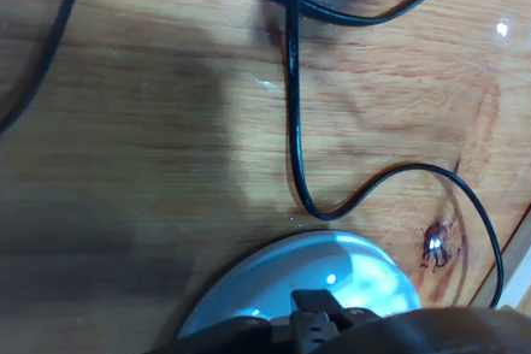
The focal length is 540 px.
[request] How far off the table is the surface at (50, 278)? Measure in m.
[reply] 0.000
